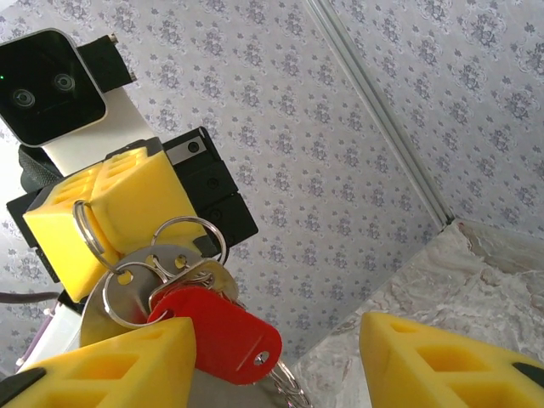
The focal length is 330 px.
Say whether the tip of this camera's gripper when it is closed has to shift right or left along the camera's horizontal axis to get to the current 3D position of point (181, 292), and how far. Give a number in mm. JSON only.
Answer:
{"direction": "left", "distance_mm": 25}

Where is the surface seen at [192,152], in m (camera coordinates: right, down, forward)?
(-0.044, -0.028, 0.181)

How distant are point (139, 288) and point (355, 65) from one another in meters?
0.784

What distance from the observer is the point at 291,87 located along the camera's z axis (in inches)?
29.61

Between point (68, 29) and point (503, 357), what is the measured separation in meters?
0.795

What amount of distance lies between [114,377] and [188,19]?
0.746 meters

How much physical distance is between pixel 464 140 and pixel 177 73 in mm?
602

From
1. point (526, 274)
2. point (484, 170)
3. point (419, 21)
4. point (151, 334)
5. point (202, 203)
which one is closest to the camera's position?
point (151, 334)

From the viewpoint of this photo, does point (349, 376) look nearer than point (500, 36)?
No

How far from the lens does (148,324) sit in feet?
0.285

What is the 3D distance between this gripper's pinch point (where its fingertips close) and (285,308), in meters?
0.775

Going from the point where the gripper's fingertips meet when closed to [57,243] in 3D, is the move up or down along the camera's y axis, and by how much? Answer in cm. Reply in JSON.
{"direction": "up", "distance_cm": 2.3}

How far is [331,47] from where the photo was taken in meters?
0.759

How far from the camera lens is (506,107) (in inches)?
20.96

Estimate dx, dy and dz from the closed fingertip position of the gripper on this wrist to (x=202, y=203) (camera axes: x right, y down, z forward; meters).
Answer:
(-0.038, -0.036, 0.082)

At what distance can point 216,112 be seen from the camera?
71.8 centimetres

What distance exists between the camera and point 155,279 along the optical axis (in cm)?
9.5

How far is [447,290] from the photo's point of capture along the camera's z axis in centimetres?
69.1

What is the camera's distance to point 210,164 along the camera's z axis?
7.22 inches

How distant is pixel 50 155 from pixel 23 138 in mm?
21

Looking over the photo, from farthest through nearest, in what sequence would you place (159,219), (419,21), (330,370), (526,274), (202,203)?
(330,370) → (526,274) → (419,21) → (202,203) → (159,219)

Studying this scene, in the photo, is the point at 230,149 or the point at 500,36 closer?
the point at 500,36

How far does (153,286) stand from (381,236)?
84.5 cm

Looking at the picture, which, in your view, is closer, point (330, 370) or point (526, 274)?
point (526, 274)

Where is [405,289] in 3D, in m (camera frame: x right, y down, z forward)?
(0.306, 0.198, 0.768)

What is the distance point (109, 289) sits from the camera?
9.1 cm

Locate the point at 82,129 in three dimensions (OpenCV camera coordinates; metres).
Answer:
(-0.098, -0.039, 0.169)
